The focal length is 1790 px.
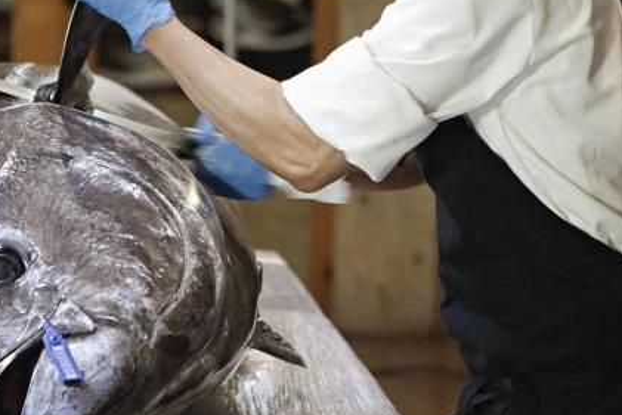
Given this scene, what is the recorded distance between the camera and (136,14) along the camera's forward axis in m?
2.02

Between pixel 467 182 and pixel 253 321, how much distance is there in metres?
0.31

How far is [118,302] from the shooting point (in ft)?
5.30

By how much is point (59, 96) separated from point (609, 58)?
613 mm

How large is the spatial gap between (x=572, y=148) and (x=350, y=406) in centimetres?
43

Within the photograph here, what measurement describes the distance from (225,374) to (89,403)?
25 centimetres

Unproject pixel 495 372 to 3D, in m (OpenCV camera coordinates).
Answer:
(0.21, 0.19, 2.04)

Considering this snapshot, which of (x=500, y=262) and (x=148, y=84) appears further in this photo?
(x=148, y=84)

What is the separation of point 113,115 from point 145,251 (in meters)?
0.43

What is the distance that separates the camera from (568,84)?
6.42ft

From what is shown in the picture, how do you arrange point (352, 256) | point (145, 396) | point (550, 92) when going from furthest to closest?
point (352, 256) > point (550, 92) > point (145, 396)

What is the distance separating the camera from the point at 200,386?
67.9 inches

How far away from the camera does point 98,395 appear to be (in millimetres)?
1574

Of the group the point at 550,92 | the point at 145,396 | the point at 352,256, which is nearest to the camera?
the point at 145,396

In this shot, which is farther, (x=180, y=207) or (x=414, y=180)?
(x=414, y=180)

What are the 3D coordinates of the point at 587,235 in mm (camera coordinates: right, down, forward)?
(307, 31, 1996)

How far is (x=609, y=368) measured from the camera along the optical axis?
203cm

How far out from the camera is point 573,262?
200cm

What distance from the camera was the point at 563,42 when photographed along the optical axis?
195 centimetres

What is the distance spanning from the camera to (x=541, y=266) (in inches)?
78.7

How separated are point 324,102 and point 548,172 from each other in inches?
10.3

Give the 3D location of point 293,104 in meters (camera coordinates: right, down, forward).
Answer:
(-0.02, -0.11, 1.92)
